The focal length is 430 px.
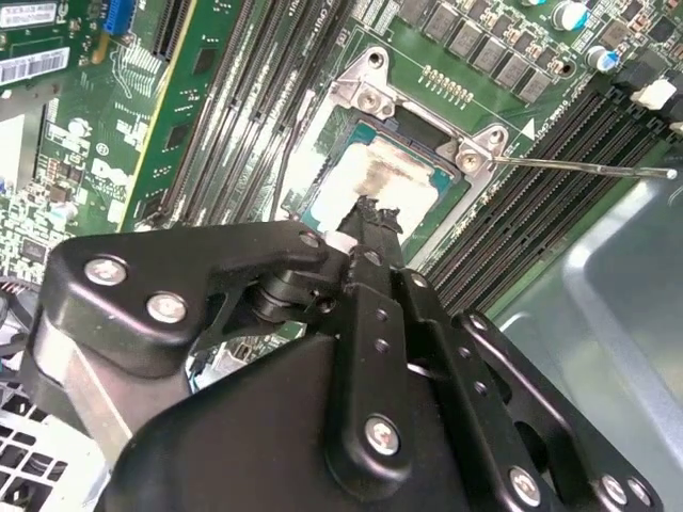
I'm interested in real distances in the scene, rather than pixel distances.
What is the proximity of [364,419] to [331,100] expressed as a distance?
0.129 m

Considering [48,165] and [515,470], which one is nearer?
[515,470]

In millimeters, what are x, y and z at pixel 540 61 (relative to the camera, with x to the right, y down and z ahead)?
(72, -69, 149)

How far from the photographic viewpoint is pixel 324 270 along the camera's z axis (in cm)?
11.2

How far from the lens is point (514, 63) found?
146 mm

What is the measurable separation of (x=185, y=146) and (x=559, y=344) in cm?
17.3

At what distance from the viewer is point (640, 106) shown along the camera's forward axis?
0.492 feet

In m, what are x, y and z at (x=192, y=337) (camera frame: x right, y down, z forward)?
(-0.024, 0.013, 0.068)

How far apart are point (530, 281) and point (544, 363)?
0.134 feet

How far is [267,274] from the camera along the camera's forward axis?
10.5cm

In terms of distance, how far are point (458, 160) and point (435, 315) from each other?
0.259ft

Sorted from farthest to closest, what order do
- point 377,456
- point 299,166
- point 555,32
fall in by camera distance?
point 299,166
point 555,32
point 377,456

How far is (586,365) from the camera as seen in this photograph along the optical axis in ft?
0.525

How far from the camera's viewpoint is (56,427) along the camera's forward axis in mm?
241

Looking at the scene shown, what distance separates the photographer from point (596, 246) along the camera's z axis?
185mm

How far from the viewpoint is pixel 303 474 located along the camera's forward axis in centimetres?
5.8

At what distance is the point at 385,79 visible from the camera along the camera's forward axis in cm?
15.5

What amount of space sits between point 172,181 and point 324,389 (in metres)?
0.134

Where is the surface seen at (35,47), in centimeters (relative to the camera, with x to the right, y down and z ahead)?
(-8.4, -5.8, 11.6)

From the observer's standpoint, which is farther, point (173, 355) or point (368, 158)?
point (368, 158)

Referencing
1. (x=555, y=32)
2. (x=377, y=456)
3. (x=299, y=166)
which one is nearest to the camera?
(x=377, y=456)

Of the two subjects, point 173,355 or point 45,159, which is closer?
point 173,355

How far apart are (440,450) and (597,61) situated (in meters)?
0.141
